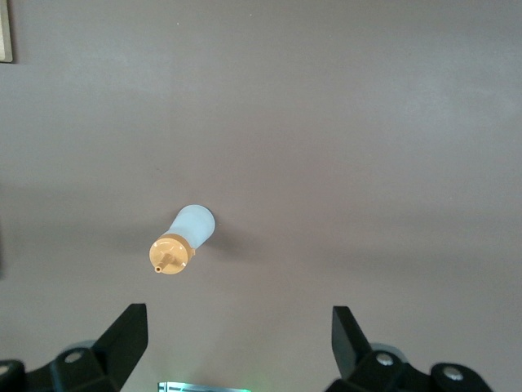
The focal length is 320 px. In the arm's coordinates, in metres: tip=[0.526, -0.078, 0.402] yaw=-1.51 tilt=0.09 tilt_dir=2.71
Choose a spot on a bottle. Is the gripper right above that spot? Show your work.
Bottle: at (192, 226)
Where the gripper would land: (264, 187)
Error right in the picture: about -0.109 m
Error up in the picture: about -0.048 m
Picture right, in the arm's axes = (cos(yaw), sin(yaw)) = (cos(-1.51), sin(-1.51)) = (0.061, -0.998)
Picture up, in the arm's axes = (-sin(yaw), cos(yaw)) = (0.998, 0.061)
Move = error right * picture right + error up * picture up = -0.109 * (0.061, -0.998) + (-0.048) * (0.998, 0.061) = (-0.055, 0.106) m
New position = tip + move = (0.526, -0.078) + (-0.055, 0.106) = (0.471, 0.028) m
Distance to move = sqrt((-0.055)^2 + 0.106^2) = 0.119 m
Lined up (within 0.02 m)? 0.119 >= 0.02, so no
